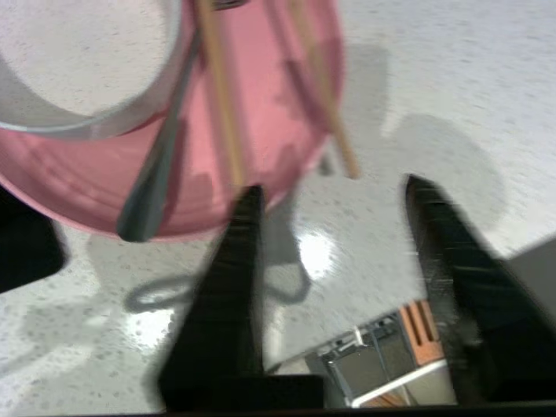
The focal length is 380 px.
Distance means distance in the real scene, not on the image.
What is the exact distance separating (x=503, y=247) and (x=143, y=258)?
21.9cm

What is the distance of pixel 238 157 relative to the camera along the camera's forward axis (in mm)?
216

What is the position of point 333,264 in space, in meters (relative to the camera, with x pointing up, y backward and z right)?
(-0.033, -0.224, 0.033)

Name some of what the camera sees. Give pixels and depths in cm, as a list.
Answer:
- white bowl [68, 64]: 20.9 cm
- grey spoon [157, 174]: 20.3 cm
- pink plate [258, 98]: 21.9 cm

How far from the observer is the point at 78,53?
21.0cm

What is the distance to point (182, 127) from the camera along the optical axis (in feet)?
0.707

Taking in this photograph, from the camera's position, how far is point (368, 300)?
225mm

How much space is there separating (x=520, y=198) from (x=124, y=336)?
25.3cm

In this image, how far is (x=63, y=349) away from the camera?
0.212m

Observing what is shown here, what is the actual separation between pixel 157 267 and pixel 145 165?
0.188 ft

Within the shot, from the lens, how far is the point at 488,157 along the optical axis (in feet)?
0.754

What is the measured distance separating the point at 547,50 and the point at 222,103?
210 millimetres

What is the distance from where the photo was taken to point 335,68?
0.674ft

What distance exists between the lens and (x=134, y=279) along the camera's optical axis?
0.708 feet

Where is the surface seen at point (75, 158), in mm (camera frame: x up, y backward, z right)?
(27, -209, -109)
